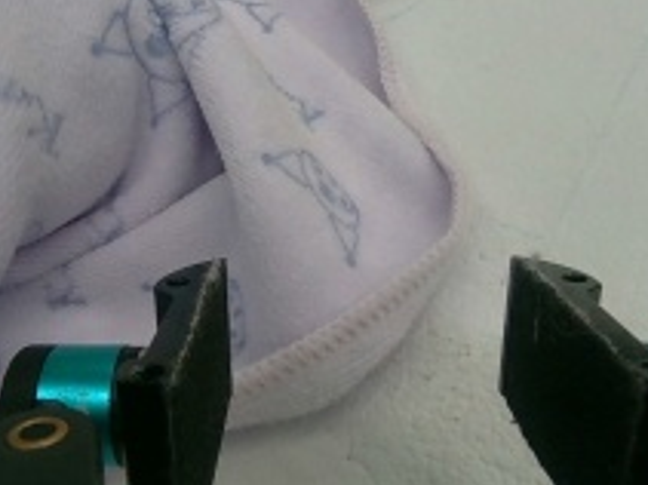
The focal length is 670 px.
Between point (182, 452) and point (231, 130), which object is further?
point (231, 130)

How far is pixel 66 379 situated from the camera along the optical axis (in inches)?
2.98

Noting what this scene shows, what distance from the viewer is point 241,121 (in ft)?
0.45

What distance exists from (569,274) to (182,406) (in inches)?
2.26

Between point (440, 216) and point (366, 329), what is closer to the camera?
point (366, 329)

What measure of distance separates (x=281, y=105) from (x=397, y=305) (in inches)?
2.12

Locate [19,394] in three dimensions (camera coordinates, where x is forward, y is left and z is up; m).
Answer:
(0.073, 0.035, -0.017)

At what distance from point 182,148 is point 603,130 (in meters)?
0.11

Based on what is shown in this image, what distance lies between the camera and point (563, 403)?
8.4 cm

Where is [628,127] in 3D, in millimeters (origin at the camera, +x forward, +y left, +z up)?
(184, -81, 31)

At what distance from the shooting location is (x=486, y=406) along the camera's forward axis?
0.14m

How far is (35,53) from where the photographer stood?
0.450 feet

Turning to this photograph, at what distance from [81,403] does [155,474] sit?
0.49 inches

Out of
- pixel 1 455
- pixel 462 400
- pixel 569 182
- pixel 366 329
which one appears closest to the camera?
pixel 1 455

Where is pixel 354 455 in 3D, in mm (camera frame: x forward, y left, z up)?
(132, -6, -43)

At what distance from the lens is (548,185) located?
0.568 ft

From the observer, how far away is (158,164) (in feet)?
0.52

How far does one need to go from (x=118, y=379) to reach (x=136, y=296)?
8.8cm

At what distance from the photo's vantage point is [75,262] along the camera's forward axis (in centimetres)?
15.8

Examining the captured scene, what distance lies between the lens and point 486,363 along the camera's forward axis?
14.2 centimetres

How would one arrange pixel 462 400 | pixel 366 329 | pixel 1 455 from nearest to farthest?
pixel 1 455 → pixel 366 329 → pixel 462 400
